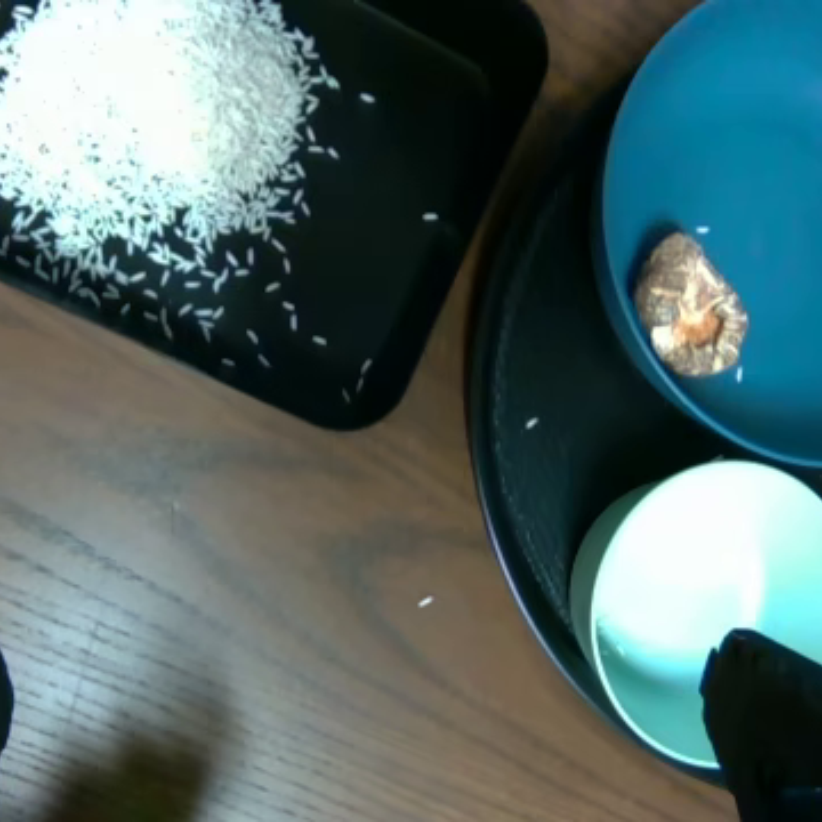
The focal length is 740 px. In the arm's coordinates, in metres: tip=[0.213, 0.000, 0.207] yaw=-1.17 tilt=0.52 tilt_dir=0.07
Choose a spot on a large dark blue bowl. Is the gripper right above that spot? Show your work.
Large dark blue bowl: at (818, 140)
Going straight down, the gripper lands at: (262, 507)
Error right in the image ≈ 0.255 m
Error up in the image ≈ 0.171 m
Image right, in the arm's axes = (cos(yaw), sin(yaw)) = (cos(-1.17), sin(-1.17)) = (0.390, -0.921)
Image up, in the arm's axes = (-sin(yaw), cos(yaw)) = (0.921, 0.390)
Move = error right × image right + error up × image up = 0.255 × (0.390, -0.921) + 0.171 × (0.921, 0.390) = (0.257, -0.168) m
Target = tip + move = (0.213, 0.000) + (0.257, -0.168) = (0.470, -0.168) m
Length of the move = √(0.257² + (-0.168)²) = 0.307 m
Lined up (within 0.02 m)? 0.307 ≥ 0.02, so no
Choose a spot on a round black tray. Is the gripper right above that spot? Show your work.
Round black tray: at (578, 434)
Going straight down, the gripper lands at: (262, 507)
Error right in the image ≈ 0.138 m
Error up in the image ≈ 0.032 m
Image right, in the arm's axes = (cos(yaw), sin(yaw)) = (cos(-1.17), sin(-1.17)) = (0.390, -0.921)
Image up, in the arm's axes = (-sin(yaw), cos(yaw)) = (0.921, 0.390)
Move = error right × image right + error up × image up = 0.138 × (0.390, -0.921) + 0.032 × (0.921, 0.390) = (0.083, -0.115) m
Target = tip + move = (0.213, 0.000) + (0.083, -0.115) = (0.296, -0.115) m
Length of the move = √(0.083² + (-0.115)²) = 0.142 m
Lined up (within 0.02 m)? 0.142 ≥ 0.02, so no
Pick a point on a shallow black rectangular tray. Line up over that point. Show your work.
Shallow black rectangular tray: at (448, 58)
Going straight down, the gripper lands at: (262, 507)
Error right in the image ≈ 0.077 m
Error up in the image ≈ 0.195 m
Image right, in the arm's axes = (cos(yaw), sin(yaw)) = (cos(-1.17), sin(-1.17)) = (0.390, -0.921)
Image up, in the arm's axes = (-sin(yaw), cos(yaw)) = (0.921, 0.390)
Move = error right × image right + error up × image up = 0.077 × (0.390, -0.921) + 0.195 × (0.921, 0.390) = (0.210, 0.005) m
Target = tip + move = (0.213, 0.000) + (0.210, 0.005) = (0.423, 0.005) m
Length of the move = √(0.210² + 0.005²) = 0.210 m
Lined up already (within 0.02 m)? 0.210 ≥ 0.02, so no
